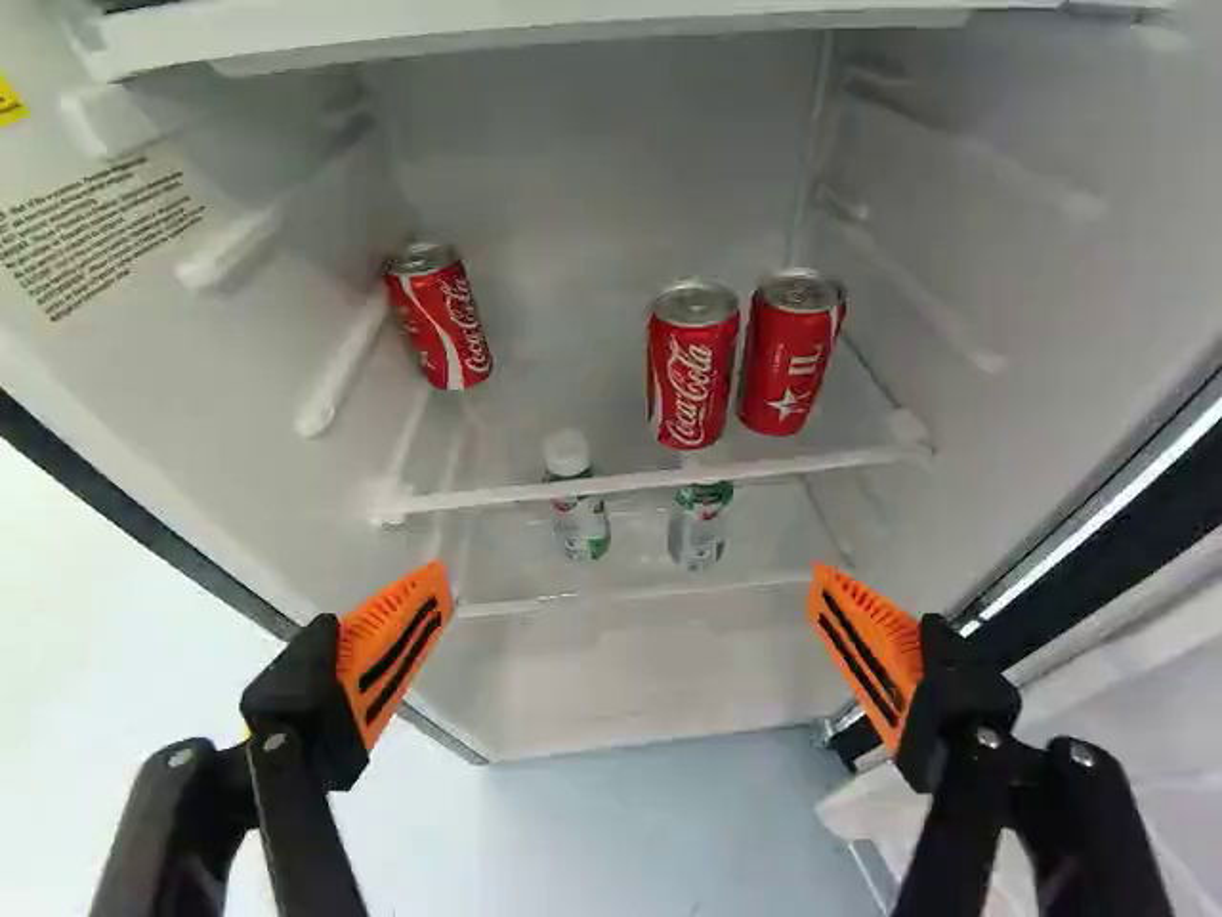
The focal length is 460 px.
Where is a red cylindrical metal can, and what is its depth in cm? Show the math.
Position in the image: (692, 369)
Edges: (677, 449), (698, 282)
Size in pixels = √((698 − 677)² + (449 − 282)²) = 168 px
True size ≈ 11.1 cm
Depth = focal length × true size ÷ size in pixels = 460 × 11.1 ÷ 168 = 30.4 cm
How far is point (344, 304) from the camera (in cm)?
29.5
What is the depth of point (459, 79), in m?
0.356
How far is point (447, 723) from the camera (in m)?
0.424
